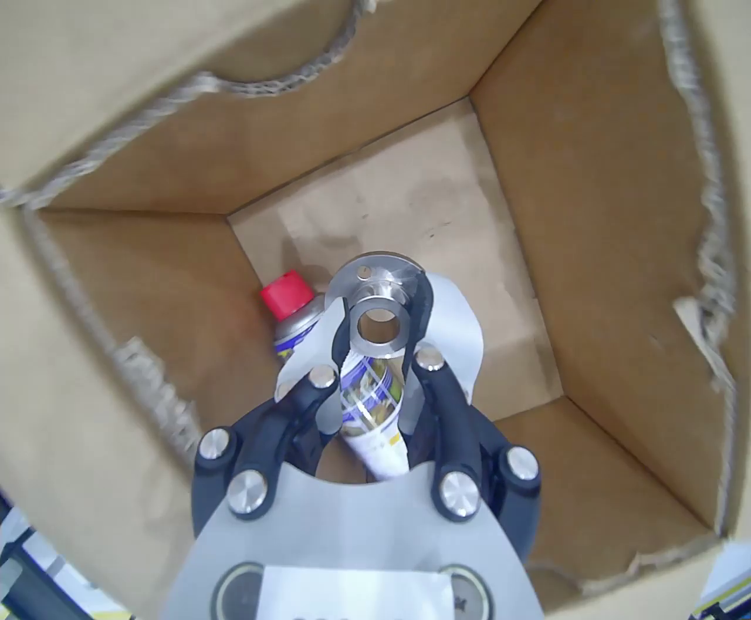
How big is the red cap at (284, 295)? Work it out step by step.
Real span ≈ 3.2 cm
Edge pixels: (269, 307), (304, 281)
Span in the image = √((304 − 269)² + (307 − 281)²) = 44 px
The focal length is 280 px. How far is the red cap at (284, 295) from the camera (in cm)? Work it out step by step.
Distance from the camera = focal length × real span ÷ span in the image = 280 × 3.2 ÷ 44 = 20.4 cm
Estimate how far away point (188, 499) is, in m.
0.11
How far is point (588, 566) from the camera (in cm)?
14.7
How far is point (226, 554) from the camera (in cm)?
4.9
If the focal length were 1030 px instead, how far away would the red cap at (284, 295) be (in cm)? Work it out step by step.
Distance from the camera = focal length × real span ÷ span in the image = 1030 × 3.2 ÷ 44 = 74.9 cm
